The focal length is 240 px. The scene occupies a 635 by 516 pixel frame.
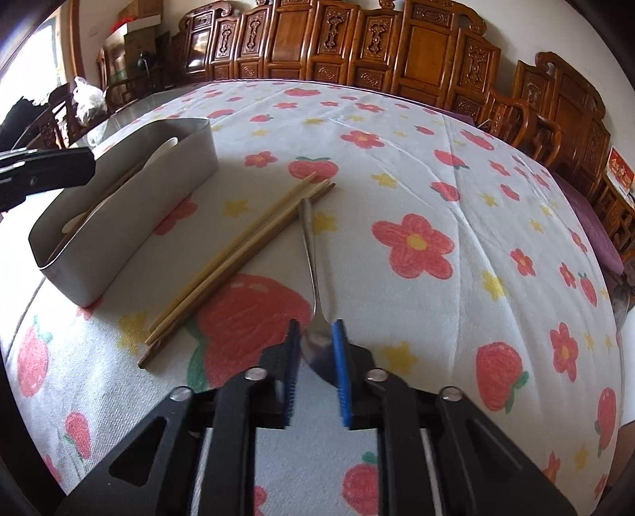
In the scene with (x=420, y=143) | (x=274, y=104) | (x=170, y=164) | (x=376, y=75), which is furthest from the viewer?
(x=376, y=75)

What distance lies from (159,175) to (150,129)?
0.440 ft

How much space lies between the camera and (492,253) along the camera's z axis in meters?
0.177

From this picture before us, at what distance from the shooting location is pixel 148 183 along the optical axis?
0.149m

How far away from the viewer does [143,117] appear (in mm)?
407

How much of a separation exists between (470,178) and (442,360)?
9.66 inches

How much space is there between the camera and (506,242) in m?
0.188

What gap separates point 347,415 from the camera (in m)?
0.066

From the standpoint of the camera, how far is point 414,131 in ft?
1.064

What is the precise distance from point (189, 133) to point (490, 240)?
0.328 meters

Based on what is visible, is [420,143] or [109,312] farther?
[420,143]

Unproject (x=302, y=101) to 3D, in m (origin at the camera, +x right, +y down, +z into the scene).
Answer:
(-0.026, -0.315, 0.385)

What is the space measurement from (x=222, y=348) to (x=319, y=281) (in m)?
0.072

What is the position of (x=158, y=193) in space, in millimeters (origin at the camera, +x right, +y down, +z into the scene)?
(-130, -62, 165)

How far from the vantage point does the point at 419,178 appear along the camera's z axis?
0.235 meters

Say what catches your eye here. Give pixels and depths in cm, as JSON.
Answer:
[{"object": "spoon", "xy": [313, 286], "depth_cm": 15.2}]

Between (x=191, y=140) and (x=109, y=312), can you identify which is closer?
(x=109, y=312)

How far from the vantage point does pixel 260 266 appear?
0.521 ft
